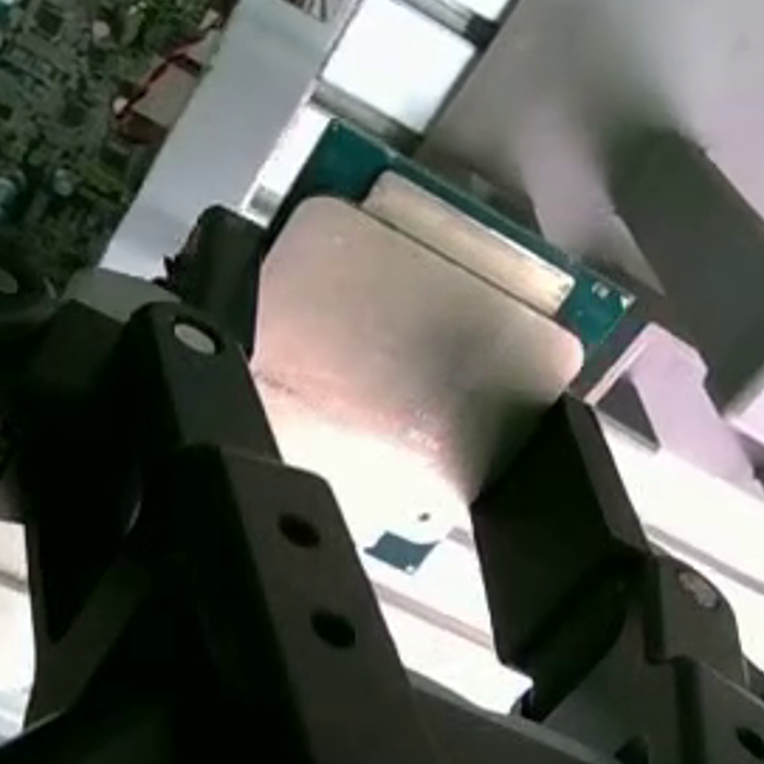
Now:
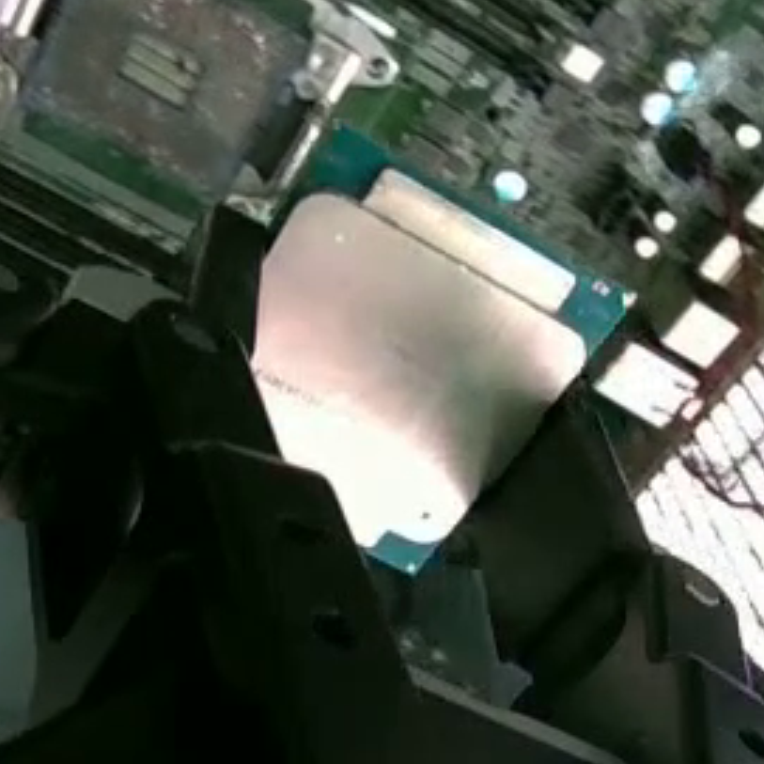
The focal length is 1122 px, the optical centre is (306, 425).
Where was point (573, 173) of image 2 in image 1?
out of view
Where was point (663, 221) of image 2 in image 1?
out of view
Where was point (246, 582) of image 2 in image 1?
on the gripper
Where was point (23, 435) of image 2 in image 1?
on the gripper
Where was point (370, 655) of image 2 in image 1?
on the gripper
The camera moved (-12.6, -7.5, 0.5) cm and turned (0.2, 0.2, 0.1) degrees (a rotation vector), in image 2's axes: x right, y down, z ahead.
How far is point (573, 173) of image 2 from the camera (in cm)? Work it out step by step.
In image 1: out of view, so can't triangulate
Depth ≈ 29.6 cm
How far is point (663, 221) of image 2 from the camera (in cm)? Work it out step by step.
In image 1: out of view, so can't triangulate
Depth ≈ 29.0 cm
